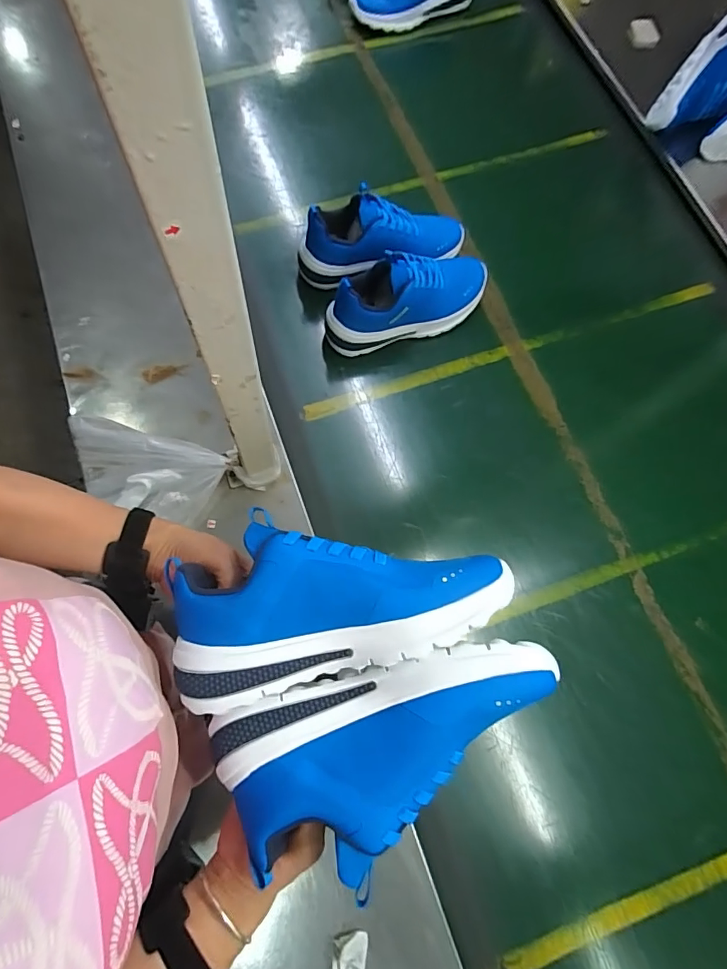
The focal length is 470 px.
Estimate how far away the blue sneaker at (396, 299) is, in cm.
68.5
